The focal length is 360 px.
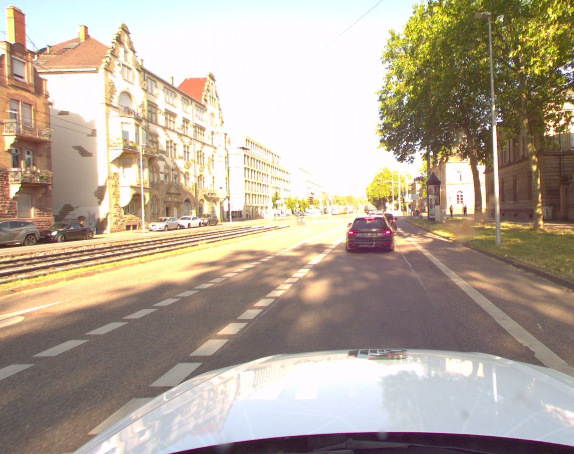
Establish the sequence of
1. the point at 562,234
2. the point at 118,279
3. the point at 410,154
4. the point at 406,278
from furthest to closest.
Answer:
1. the point at 410,154
2. the point at 562,234
3. the point at 118,279
4. the point at 406,278

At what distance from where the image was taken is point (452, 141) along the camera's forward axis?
2924cm

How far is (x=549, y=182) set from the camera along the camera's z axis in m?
24.7

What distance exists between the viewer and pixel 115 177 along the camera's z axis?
4172cm

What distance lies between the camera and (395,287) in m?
7.09

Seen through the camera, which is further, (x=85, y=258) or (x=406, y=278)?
(x=85, y=258)

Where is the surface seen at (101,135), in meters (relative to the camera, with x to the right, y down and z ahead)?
(-17.23, -8.89, 40.44)

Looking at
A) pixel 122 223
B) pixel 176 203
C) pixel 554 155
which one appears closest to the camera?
pixel 554 155

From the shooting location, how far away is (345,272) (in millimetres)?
9114

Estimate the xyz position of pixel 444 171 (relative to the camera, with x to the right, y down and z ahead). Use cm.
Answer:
(3202, -1107, 6817)

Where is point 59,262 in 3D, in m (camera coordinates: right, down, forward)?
(-8.38, 1.30, 16.60)

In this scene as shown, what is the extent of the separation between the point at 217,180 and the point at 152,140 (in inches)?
689

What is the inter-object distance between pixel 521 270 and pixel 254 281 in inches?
253

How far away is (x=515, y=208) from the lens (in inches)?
1226

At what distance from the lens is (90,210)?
41099mm

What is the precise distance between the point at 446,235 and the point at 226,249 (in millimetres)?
11320

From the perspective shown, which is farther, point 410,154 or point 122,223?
point 122,223

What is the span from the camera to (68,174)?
1635 inches

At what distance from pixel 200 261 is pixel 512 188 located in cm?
3177

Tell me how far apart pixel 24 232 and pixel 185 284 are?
22.9 metres

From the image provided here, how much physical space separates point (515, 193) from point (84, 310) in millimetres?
35490

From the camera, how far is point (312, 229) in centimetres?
3081
